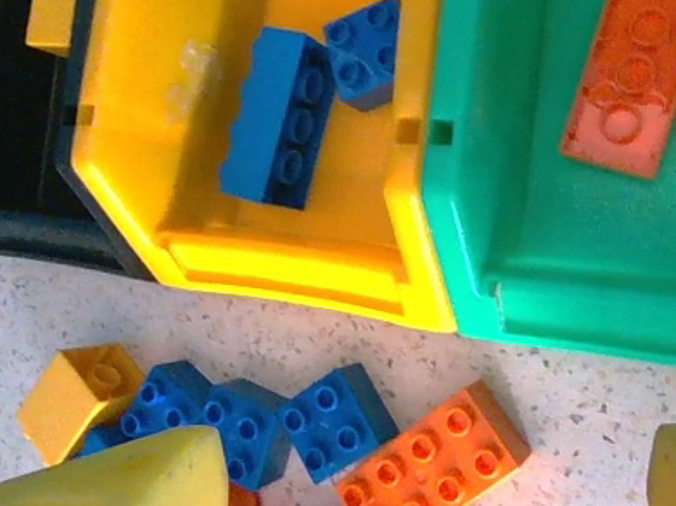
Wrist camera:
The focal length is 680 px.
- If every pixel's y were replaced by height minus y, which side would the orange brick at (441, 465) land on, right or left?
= right
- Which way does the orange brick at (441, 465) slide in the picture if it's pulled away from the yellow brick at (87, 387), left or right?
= right
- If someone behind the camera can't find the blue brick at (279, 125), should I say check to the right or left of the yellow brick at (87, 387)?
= right
